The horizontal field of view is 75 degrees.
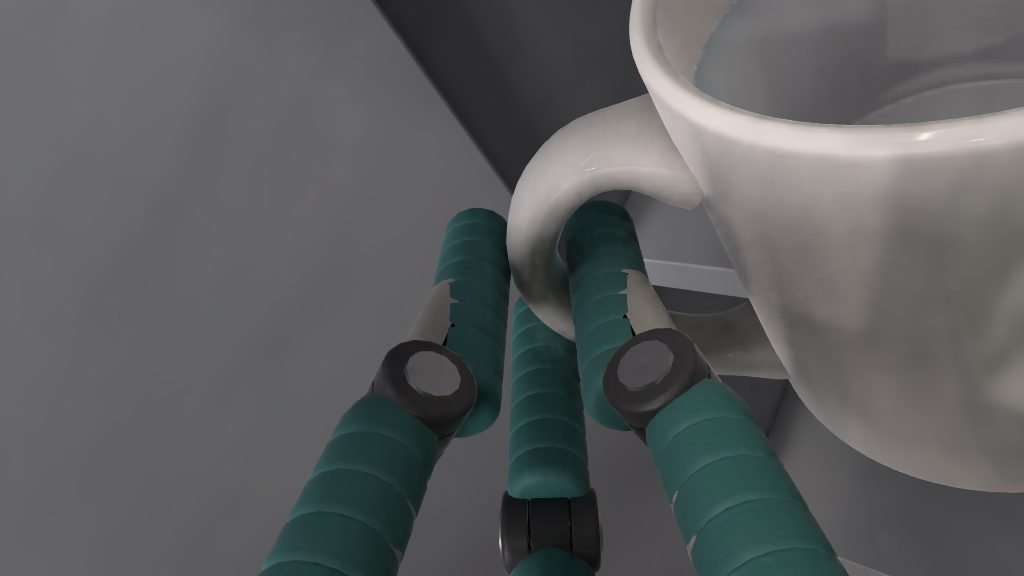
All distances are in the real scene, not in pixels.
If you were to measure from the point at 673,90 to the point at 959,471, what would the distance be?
8.8cm

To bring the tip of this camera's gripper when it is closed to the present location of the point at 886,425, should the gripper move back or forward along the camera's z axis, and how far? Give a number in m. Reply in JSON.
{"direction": "back", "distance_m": 0.017}

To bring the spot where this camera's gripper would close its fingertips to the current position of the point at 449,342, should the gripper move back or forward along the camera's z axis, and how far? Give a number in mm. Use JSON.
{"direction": "back", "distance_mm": 30}

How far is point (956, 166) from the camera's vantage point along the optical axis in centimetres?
6.0

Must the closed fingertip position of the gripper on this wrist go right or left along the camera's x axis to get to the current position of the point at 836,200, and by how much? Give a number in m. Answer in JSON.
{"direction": "right", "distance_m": 0.029}

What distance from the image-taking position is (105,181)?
7.34 inches

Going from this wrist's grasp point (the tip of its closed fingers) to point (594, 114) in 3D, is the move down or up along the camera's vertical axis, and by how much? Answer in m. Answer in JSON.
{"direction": "up", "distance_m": 0.027}

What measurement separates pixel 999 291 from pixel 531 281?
6.6 cm

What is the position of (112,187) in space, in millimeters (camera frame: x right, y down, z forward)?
(-113, -28, 188)

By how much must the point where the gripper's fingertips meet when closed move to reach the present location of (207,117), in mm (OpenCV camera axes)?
(-96, -51, 67)

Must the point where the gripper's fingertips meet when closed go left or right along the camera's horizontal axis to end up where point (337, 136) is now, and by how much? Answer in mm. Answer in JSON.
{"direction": "left", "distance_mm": 64}

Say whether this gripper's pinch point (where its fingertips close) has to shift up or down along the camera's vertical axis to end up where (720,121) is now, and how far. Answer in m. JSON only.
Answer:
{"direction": "up", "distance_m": 0.019}

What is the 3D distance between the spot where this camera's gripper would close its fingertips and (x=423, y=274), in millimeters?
140

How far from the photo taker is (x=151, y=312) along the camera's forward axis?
20.6cm

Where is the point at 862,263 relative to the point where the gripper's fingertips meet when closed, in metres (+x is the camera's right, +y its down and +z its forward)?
(0.035, -0.004, -0.053)

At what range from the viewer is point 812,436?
59.6cm

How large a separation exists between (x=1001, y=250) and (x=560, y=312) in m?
0.069

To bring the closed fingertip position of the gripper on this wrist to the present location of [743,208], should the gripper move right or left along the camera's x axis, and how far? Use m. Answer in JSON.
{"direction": "right", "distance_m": 0.024}

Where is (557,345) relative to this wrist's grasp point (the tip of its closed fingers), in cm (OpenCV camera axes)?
(0.3, 1.0, 0.0)

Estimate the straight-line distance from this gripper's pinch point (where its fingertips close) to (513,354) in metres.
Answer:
0.014
